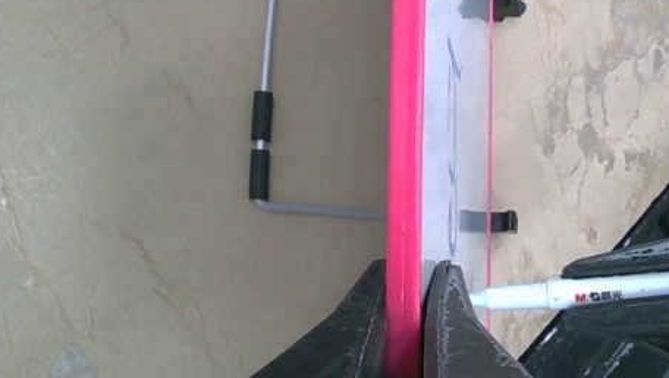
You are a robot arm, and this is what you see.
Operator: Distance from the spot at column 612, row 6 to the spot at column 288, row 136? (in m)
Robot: I'd say 0.318m.
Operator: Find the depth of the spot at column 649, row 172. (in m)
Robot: The spot at column 649, row 172 sits about 0.505m away.
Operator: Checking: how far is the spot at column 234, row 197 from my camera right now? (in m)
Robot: The camera is 0.341m from the spot at column 234, row 197.
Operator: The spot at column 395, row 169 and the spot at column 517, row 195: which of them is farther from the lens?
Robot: Probably the spot at column 517, row 195.
